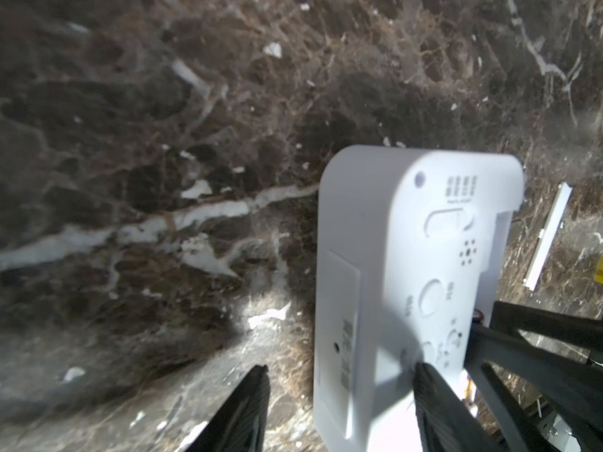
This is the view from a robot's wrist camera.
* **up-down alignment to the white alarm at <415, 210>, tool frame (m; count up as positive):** 0.058
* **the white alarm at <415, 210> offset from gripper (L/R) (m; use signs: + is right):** 0.022
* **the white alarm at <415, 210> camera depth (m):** 0.075
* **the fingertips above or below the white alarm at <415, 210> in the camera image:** below
